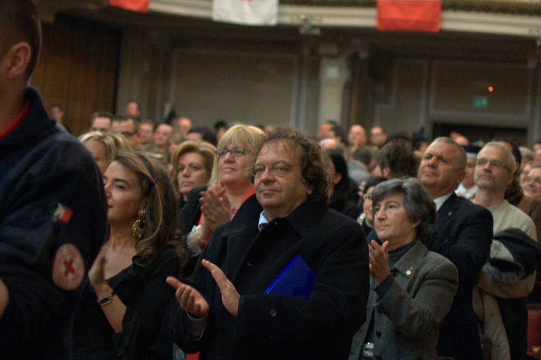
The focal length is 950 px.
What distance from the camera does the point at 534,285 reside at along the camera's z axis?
16.6 ft

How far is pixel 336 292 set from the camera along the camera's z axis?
2.53 m

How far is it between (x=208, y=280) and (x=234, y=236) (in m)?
0.15

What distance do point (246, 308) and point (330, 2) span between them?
12216mm

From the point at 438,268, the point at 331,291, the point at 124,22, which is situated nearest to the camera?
the point at 331,291

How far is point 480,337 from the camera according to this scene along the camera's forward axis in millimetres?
4203

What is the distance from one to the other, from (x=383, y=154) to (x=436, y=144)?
951mm

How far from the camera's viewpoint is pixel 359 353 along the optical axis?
357 cm

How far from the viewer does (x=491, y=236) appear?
4.22 m

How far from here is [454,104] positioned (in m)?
16.5

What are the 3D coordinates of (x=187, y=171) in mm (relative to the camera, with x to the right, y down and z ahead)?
(-454, -48, 5300)

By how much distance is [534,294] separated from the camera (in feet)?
17.4

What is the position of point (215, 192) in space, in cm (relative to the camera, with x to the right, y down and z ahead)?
(-21, 5, 377)

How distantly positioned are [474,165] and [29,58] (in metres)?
4.46

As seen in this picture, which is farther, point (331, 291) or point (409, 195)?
point (409, 195)

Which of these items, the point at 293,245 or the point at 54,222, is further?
the point at 293,245

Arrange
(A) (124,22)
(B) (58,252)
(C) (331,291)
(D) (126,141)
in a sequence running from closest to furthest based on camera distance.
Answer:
(B) (58,252) < (C) (331,291) < (D) (126,141) < (A) (124,22)

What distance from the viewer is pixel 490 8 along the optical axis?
13574mm

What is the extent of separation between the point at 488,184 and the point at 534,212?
79 cm

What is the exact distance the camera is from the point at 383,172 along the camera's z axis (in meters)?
5.44

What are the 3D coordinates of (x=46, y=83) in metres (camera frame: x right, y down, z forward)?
(-3.44, -1.48, 15.03)

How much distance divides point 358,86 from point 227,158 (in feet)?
39.7

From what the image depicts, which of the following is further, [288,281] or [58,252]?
[288,281]
